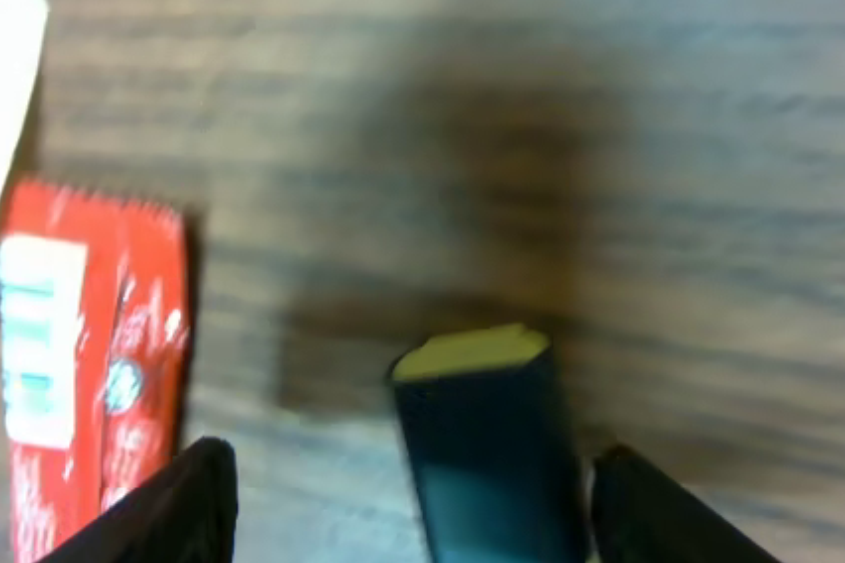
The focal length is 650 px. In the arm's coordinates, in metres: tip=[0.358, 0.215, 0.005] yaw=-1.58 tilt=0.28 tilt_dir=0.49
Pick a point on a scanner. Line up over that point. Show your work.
Scanner: at (486, 462)
Spot straight below the gripper: (419, 475)
Offset right in the picture ~ 0.010 m
Offset up in the picture ~ 0.006 m
Picture right, in the arm's axes = (cos(yaw), sin(yaw)) = (cos(-1.58), sin(-1.58)) = (-0.009, -1.000)
Picture up, in the arm's axes = (-sin(yaw), cos(yaw)) = (1.000, -0.009)
Move = offset right * picture right + offset up * picture up = 0.010 * (-0.009, -1.000) + 0.006 * (1.000, -0.009) = (0.006, -0.010) m
New position = tip + move = (0.358, 0.215) + (0.006, -0.010) = (0.364, 0.205) m
Length of the move = sqrt(0.006**2 + (-0.010)**2) = 0.012 m
Lined up before moving (within 0.02 m)? 0.012 < 0.02, so yes
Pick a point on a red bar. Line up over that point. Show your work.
Red bar: at (92, 383)
Spot straight below the gripper: (419, 475)
Offset right in the picture ~ -0.055 m
Offset up in the picture ~ 0.008 m
Picture right, in the arm's axes = (cos(yaw), sin(yaw)) = (cos(-1.58), sin(-1.58)) = (-0.009, -1.000)
Picture up, in the arm's axes = (-sin(yaw), cos(yaw)) = (1.000, -0.009)
Move = offset right * picture right + offset up * picture up = -0.055 * (-0.009, -1.000) + 0.008 * (1.000, -0.009) = (0.008, 0.055) m
New position = tip + move = (0.358, 0.215) + (0.008, 0.055) = (0.366, 0.270) m
Length of the move = sqrt(0.008**2 + 0.055**2) = 0.056 m
Lined up before moving (within 0.02 m)? 0.056 >= 0.02, so no
